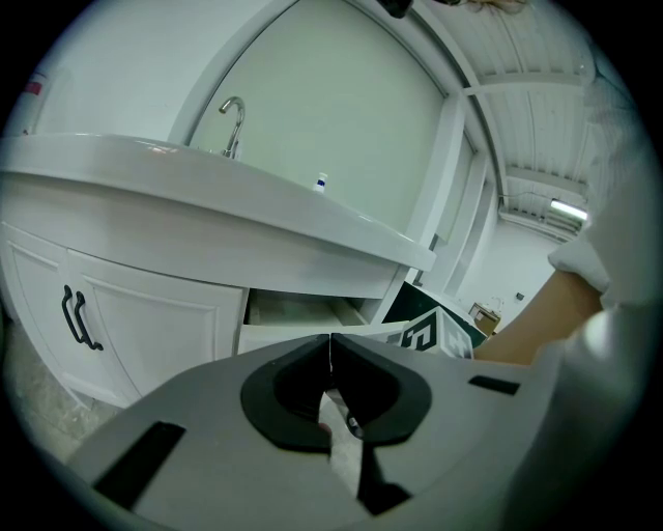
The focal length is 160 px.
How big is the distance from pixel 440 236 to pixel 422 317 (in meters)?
1.992

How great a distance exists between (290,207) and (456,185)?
2289 mm

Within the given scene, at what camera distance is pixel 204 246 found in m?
0.154

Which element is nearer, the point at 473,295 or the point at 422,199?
the point at 422,199

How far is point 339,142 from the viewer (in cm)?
75.2

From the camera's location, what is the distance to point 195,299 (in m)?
0.166

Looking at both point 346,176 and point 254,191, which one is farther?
point 346,176

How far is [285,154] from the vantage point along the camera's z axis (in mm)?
659

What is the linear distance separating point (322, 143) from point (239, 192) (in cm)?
83.1

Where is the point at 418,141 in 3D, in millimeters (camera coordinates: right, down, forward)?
(728, -1017, 998)

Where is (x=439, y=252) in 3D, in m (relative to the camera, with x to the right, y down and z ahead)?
(1.521, -0.156, 1.909)

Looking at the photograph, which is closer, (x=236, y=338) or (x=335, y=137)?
(x=236, y=338)

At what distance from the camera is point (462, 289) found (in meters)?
2.355

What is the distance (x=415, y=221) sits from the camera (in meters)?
1.231

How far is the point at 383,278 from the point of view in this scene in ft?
1.050

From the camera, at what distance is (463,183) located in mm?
1582

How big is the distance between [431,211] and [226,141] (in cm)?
144.9

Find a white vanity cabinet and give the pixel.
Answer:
(156, 311)
